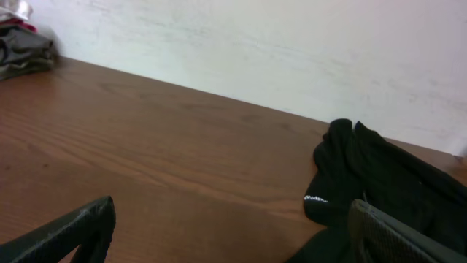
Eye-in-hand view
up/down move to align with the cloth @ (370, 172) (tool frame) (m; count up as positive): -0.179
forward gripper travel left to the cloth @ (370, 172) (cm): 29.3
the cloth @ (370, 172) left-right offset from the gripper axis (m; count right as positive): 0.254
